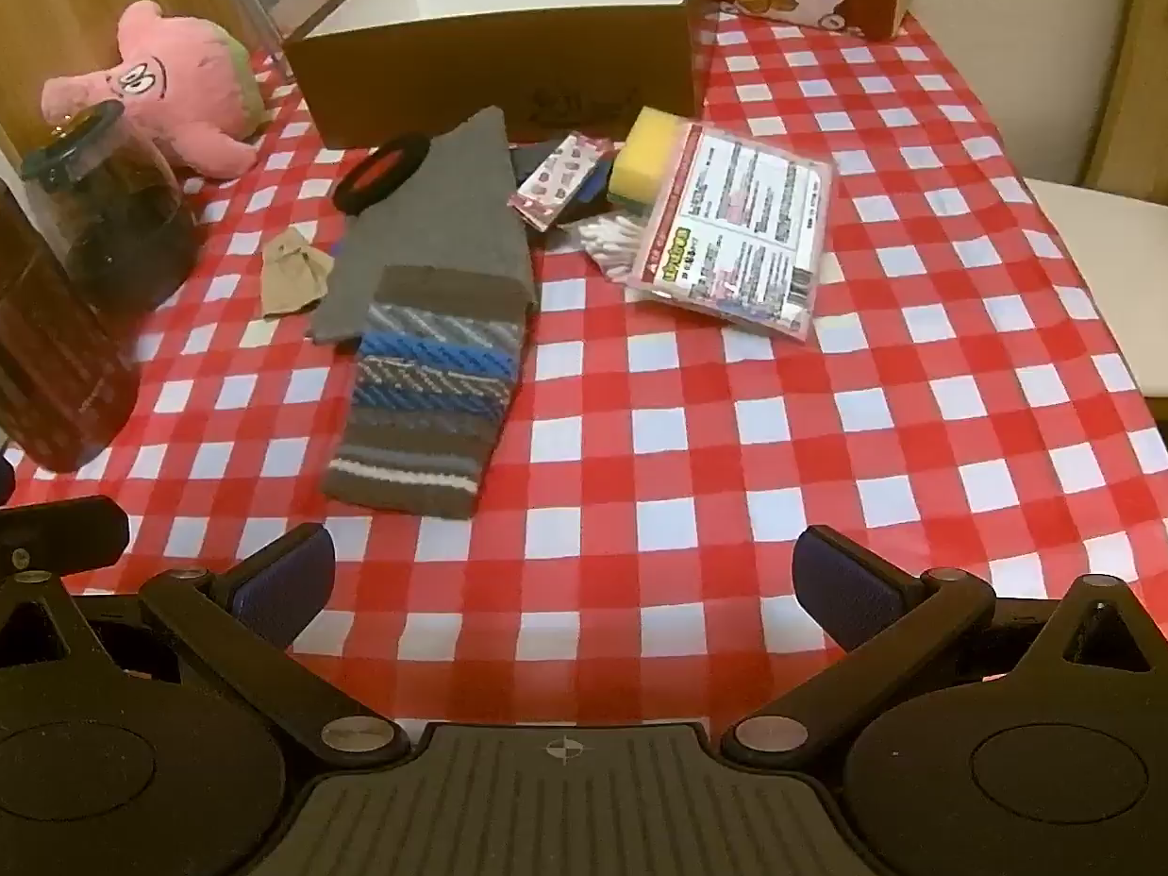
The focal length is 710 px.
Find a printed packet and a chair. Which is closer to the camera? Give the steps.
Printed packet: at (741, 228), depth ≈ 40.6 cm
Chair: at (1149, 294), depth ≈ 74.0 cm
Depths: 40.6 < 74.0
Answer: printed packet
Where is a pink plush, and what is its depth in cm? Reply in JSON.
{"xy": [184, 85], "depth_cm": 55.6}
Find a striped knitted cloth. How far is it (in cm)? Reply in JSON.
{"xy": [429, 392], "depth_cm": 38.9}
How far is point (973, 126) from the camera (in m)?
0.487
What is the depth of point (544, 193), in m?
0.447
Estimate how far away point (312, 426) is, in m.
0.411
